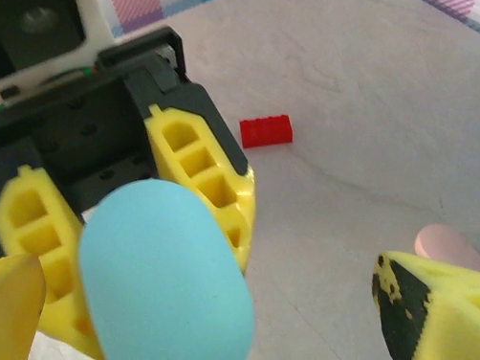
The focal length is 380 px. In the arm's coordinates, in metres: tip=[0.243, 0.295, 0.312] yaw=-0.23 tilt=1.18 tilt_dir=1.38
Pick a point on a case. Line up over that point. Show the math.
Case: at (163, 283)
Going straight down, the gripper lands at: (209, 280)
Error right in the picture ~ -0.012 m
Error up in the picture ~ -0.001 m
Picture right, in the arm's axes = (cos(yaw), sin(yaw)) = (cos(-0.23), sin(-0.23)) = (0.974, -0.228)
Picture up, in the arm's axes = (-sin(yaw), cos(yaw)) = (0.228, 0.974)
Move = error right * picture right + error up * picture up = -0.012 * (0.974, -0.228) + (-0.001) * (0.228, 0.974) = (-0.012, 0.002) m
Goal = tip + move = (0.243, 0.295) + (-0.012, 0.002) = (0.231, 0.297) m
Length of the move = sqrt((-0.012)**2 + 0.002**2) = 0.012 m
Lined up before the move (within 0.02 m)? 0.012 < 0.02, so yes
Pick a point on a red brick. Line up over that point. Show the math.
Red brick: at (266, 130)
Going straight down, the gripper lands at: (209, 280)
Error right in the picture ~ 0.048 m
Error up in the picture ~ 0.276 m
Picture right, in the arm's axes = (cos(yaw), sin(yaw)) = (cos(-0.23), sin(-0.23)) = (0.974, -0.228)
Picture up, in the arm's axes = (-sin(yaw), cos(yaw)) = (0.228, 0.974)
Move = error right * picture right + error up * picture up = 0.048 * (0.974, -0.228) + 0.276 * (0.228, 0.974) = (0.110, 0.258) m
Goal = tip + move = (0.243, 0.295) + (0.110, 0.258) = (0.353, 0.553) m
Length of the move = sqrt(0.110**2 + 0.258**2) = 0.280 m
Lined up before the move (within 0.02 m)? 0.280 >= 0.02, so no
